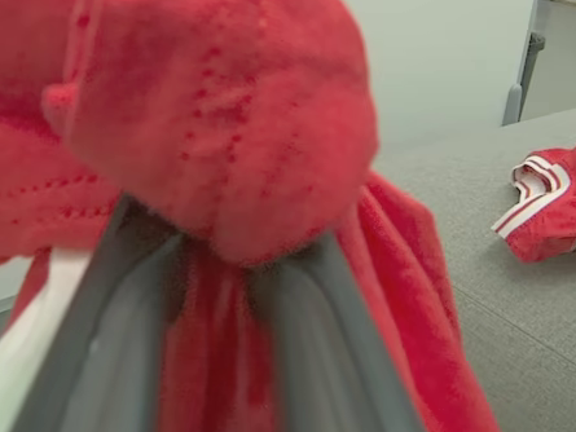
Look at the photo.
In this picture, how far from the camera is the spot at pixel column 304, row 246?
3.3 inches
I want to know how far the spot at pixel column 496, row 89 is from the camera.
61.5 inches
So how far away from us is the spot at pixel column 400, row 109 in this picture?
52.7 inches
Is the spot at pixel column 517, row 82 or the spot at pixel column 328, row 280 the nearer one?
the spot at pixel column 328, row 280
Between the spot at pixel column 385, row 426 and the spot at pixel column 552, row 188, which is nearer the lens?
the spot at pixel column 385, row 426
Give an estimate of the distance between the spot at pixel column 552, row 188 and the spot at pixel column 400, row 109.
30.2 inches
